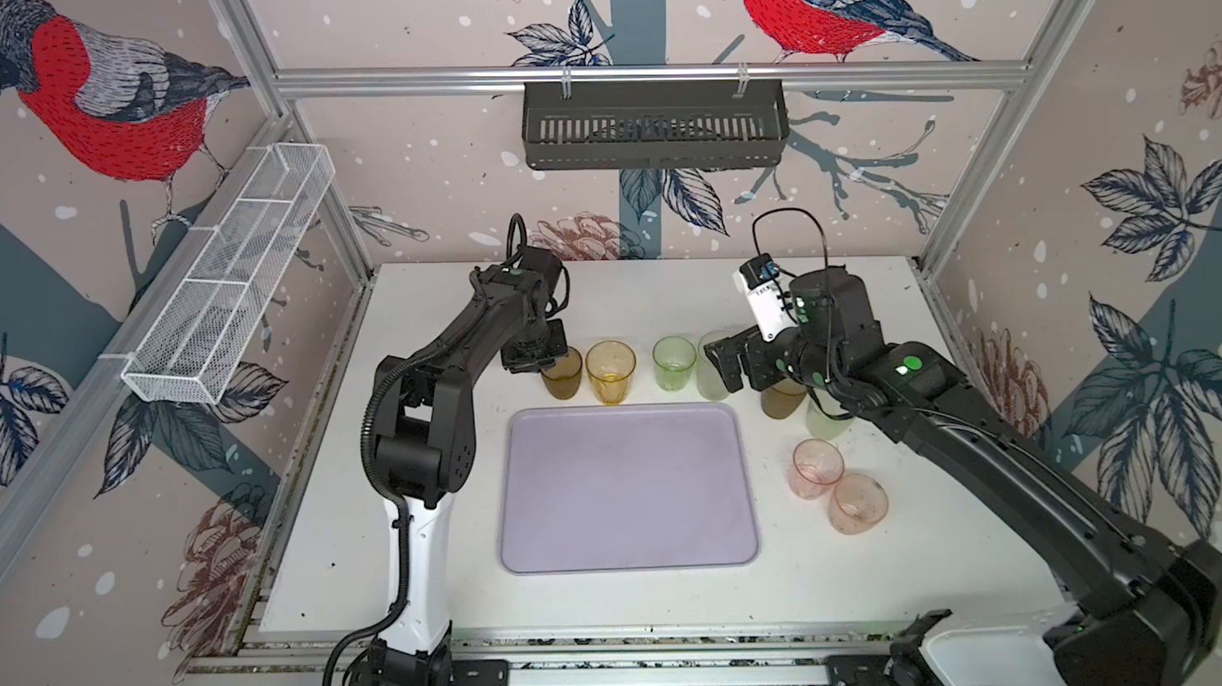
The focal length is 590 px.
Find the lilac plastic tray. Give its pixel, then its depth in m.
(637, 487), 0.911 m
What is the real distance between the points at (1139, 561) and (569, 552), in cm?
64.1
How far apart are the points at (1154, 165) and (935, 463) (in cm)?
53.7
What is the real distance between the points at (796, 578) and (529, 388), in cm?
52.1
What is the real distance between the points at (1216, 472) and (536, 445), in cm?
85.9
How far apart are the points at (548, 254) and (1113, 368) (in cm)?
77.8
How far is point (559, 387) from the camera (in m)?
1.01
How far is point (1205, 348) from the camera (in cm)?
66.2
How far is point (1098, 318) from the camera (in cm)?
81.4
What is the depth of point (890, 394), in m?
0.52
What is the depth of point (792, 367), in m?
0.64
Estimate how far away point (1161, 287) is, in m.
0.72
